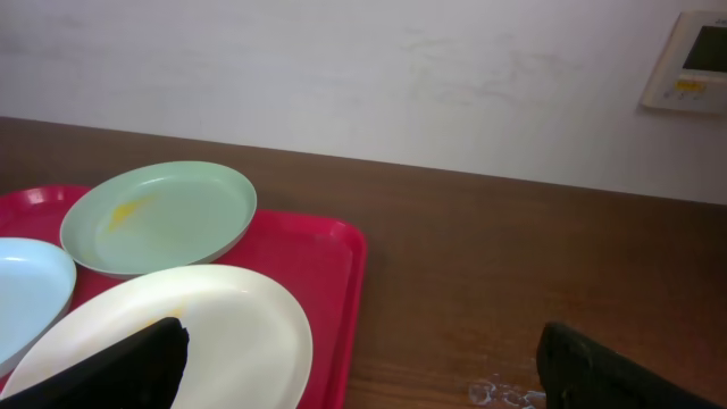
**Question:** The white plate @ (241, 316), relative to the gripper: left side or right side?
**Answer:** left

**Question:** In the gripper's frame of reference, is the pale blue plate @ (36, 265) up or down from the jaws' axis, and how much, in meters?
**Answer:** down 0.119m

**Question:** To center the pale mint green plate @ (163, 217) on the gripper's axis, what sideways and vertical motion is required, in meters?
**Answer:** left 0.220m, down 0.111m

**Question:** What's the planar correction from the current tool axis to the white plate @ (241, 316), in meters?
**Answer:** left 0.100m, down 0.141m

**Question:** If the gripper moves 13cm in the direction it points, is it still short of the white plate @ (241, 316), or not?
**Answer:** yes

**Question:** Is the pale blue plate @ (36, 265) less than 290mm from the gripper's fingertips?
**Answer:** no

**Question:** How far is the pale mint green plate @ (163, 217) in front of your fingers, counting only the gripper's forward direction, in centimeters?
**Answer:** 28.8cm

